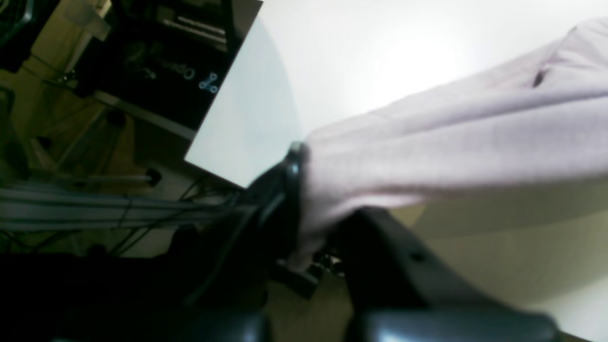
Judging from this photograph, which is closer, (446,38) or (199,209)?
(446,38)

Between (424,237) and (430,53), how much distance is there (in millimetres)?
192

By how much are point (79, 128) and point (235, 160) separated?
1.419 metres

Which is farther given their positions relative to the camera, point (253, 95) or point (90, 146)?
point (90, 146)

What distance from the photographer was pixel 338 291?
949 mm

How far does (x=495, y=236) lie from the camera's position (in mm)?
230

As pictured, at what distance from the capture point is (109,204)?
49.9 cm

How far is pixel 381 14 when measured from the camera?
294 millimetres

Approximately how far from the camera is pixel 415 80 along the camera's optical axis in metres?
0.272

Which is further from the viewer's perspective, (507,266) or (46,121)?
(46,121)

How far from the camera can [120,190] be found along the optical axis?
1.166 m

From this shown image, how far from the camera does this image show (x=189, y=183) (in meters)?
1.116

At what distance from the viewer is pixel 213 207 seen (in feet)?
2.861

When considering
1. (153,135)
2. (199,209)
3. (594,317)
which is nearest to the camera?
(594,317)

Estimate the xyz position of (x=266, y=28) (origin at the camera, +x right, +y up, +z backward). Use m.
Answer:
(-0.052, 0.179, -0.317)

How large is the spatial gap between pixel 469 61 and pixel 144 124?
4.414ft

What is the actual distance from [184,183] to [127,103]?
38.7cm

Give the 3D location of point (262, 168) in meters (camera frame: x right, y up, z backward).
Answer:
(-0.050, 0.005, -0.281)

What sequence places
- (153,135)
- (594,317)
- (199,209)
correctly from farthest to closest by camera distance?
(153,135)
(199,209)
(594,317)

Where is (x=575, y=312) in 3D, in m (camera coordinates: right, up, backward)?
(0.223, -0.116, -0.210)

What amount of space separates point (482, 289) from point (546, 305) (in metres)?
0.051

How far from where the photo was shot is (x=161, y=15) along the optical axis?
890 mm

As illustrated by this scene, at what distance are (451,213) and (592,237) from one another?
0.114 meters
